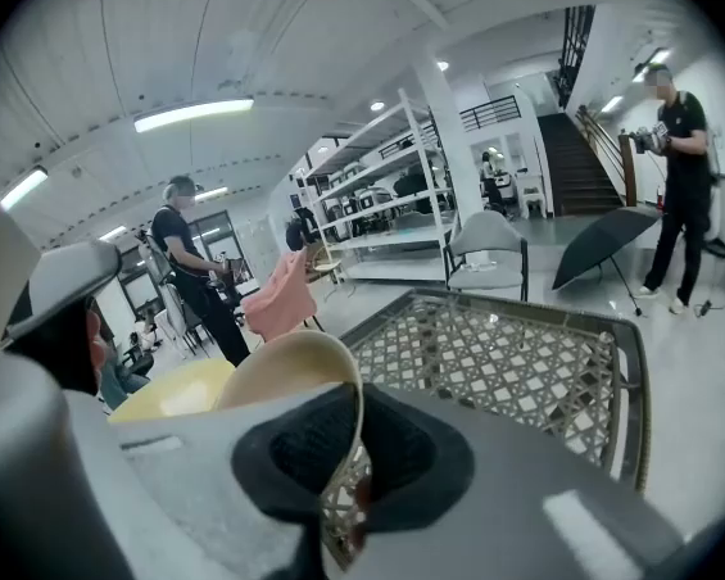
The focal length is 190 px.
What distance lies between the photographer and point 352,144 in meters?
1.883

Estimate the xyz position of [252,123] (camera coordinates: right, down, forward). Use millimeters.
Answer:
(-1574, -2371, 2014)

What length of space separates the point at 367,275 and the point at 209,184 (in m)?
3.891

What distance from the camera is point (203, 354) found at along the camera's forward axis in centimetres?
219.7

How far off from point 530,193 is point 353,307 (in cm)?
382.3

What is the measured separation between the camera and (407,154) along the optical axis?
1.489 metres

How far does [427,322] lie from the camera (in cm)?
46.1

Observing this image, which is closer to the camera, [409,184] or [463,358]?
[463,358]

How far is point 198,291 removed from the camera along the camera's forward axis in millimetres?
1109

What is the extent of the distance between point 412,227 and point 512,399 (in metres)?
2.385

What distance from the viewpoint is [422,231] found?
79.26 inches

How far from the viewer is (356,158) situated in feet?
7.940

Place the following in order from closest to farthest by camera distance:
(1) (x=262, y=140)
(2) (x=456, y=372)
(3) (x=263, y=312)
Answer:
(2) (x=456, y=372) < (3) (x=263, y=312) < (1) (x=262, y=140)

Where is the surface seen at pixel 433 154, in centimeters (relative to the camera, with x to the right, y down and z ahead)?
(71.1, -136.1, 164.5)

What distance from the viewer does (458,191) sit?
1736 millimetres

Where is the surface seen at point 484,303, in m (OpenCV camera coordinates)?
(0.306, 0.034, 0.440)

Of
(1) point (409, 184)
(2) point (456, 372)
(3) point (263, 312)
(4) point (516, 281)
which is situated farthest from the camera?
(1) point (409, 184)

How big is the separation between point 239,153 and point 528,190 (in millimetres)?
5312

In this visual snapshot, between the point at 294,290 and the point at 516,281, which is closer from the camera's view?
the point at 516,281

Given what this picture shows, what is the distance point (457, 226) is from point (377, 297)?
3.969 feet

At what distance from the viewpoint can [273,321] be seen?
4.483 feet

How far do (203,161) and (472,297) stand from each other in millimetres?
4066

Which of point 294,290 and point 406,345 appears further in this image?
point 294,290
